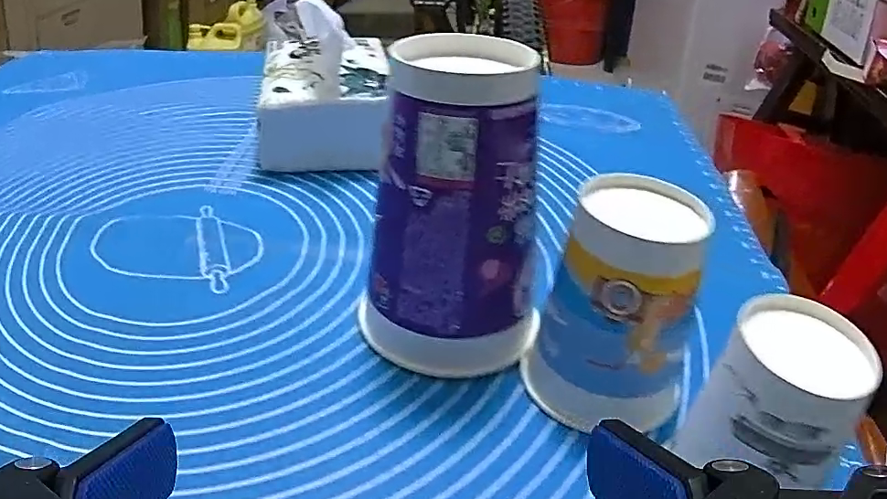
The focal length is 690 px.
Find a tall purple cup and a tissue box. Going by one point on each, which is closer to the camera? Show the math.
Tall purple cup: at (447, 305), depth ≈ 26.4 cm
Tissue box: at (310, 128), depth ≈ 40.8 cm
Comparison: 26.4 < 40.8
Answer: tall purple cup
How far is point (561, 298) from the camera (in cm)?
25.0
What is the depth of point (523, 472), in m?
0.241
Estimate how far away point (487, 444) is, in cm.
25.2
